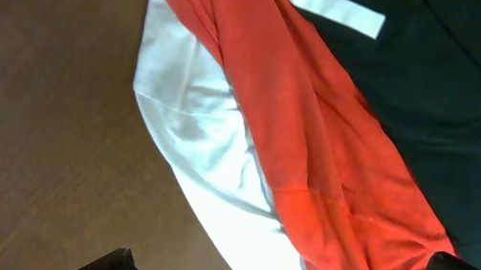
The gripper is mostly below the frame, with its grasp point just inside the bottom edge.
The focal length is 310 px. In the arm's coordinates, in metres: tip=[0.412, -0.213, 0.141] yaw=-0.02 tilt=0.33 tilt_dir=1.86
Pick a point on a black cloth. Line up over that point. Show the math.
Black cloth: at (469, 74)
Going straight down, the gripper lands at: (299, 181)
Offset right in the image ≈ 0.109 m
Offset up in the image ≈ 0.073 m
Image right, in the arm's axes = (cos(yaw), sin(yaw)) = (cos(-0.02), sin(-0.02)) = (1.000, -0.020)
Image up, in the arm's axes = (-sin(yaw), cos(yaw)) = (0.020, 1.000)
Move = offset right * image right + offset up * image up = 0.109 * (1.000, -0.020) + 0.073 * (0.020, 1.000) = (0.110, 0.071) m
Target = tip + move = (0.412, -0.213) + (0.110, 0.071) = (0.522, -0.142) m
Length of the move = sqrt(0.110^2 + 0.071^2) = 0.131 m
Lined up before the move (within 0.02 m)? 0.131 >= 0.02, so no
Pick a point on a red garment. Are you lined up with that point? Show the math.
Red garment: at (364, 230)
Going straight down, the gripper lands at: (299, 181)
Offset right in the image ≈ 0.048 m
Offset up in the image ≈ -0.037 m
Image right, in the arm's axes = (cos(yaw), sin(yaw)) = (cos(-0.02), sin(-0.02)) = (1.000, -0.020)
Image up, in the arm's axes = (-sin(yaw), cos(yaw)) = (0.020, 1.000)
Move = offset right * image right + offset up * image up = 0.048 * (1.000, -0.020) + (-0.037) * (0.020, 1.000) = (0.047, -0.038) m
Target = tip + move = (0.412, -0.213) + (0.047, -0.038) = (0.459, -0.251) m
Length of the move = sqrt(0.047^2 + (-0.038)^2) = 0.060 m
Lined up (within 0.02 m)? 0.060 >= 0.02, so no
